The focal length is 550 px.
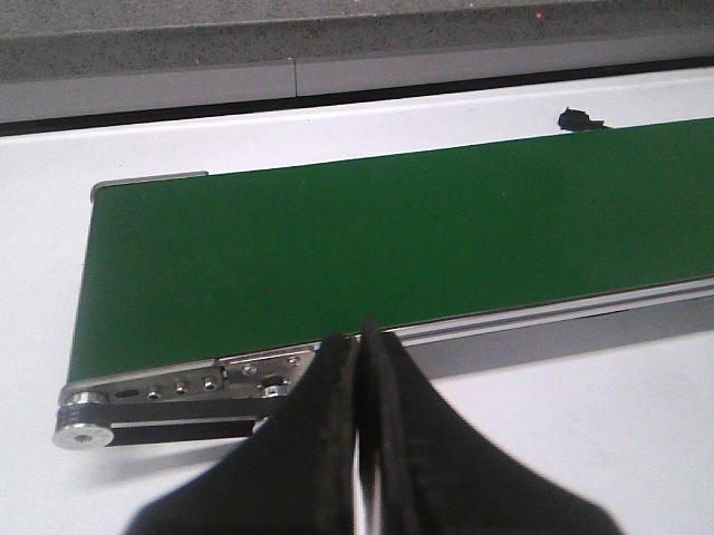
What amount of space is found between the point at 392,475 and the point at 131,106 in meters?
0.535

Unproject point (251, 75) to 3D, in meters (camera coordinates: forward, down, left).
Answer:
(0.531, -0.162, 0.103)

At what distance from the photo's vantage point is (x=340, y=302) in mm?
322

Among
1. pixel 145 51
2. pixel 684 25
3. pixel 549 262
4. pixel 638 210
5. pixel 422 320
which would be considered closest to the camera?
pixel 422 320

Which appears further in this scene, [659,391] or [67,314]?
[67,314]

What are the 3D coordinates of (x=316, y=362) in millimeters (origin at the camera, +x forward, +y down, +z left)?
(104, 23, 8)

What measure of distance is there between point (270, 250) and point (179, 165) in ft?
0.657

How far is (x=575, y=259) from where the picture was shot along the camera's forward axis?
34.8 centimetres

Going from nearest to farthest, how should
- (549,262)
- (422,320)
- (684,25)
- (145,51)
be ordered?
(422,320)
(549,262)
(145,51)
(684,25)

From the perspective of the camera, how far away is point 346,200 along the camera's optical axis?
0.379 metres

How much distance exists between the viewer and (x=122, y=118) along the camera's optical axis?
537 mm

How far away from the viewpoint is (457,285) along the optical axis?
0.332 meters

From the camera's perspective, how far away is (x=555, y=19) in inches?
21.41

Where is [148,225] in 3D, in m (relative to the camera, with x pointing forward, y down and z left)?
(0.358, -0.011, 0.136)

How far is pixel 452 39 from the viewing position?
21.24 inches

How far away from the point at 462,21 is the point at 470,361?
33.1 cm

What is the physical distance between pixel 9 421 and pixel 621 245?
401 millimetres

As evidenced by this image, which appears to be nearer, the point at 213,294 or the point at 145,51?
the point at 213,294

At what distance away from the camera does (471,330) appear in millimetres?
325

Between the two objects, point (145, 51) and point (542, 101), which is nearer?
point (145, 51)

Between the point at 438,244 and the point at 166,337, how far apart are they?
174mm

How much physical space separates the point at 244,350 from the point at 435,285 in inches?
4.65

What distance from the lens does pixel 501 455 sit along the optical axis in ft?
0.233
